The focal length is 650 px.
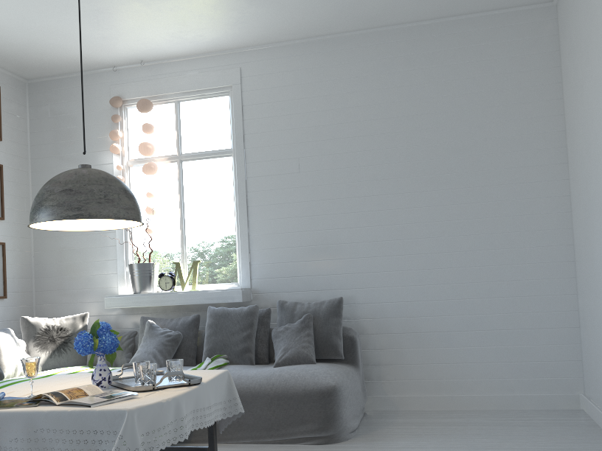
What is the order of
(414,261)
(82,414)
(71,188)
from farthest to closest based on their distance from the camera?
(414,261), (71,188), (82,414)

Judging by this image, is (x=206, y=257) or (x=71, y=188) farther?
(x=206, y=257)

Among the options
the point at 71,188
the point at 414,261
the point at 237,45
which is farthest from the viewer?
the point at 237,45

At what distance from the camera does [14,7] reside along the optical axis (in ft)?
18.3

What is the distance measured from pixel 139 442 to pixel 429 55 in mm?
4846

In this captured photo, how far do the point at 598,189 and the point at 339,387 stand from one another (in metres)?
2.40

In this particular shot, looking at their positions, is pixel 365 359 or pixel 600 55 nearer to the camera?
pixel 600 55

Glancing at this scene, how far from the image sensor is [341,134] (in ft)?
21.3

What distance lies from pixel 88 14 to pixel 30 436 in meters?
4.15

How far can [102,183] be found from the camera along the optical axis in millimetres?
3363

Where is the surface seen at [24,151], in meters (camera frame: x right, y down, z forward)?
(-3.05, -0.82, 7.23)

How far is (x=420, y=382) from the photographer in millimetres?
6107

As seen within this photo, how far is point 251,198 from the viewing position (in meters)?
6.65

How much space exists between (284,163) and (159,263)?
5.61 ft

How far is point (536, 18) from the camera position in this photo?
20.2 feet

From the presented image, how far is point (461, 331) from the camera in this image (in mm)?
6061

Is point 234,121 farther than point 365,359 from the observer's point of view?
Yes

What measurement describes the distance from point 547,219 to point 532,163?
53 cm

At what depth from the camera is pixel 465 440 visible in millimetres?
4803

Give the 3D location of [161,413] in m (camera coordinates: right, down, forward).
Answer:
(-0.63, 0.85, 2.92)

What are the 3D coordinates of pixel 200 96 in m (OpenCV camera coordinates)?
(-1.06, -1.35, 6.92)

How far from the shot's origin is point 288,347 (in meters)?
5.60

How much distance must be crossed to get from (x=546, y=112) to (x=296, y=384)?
336 centimetres
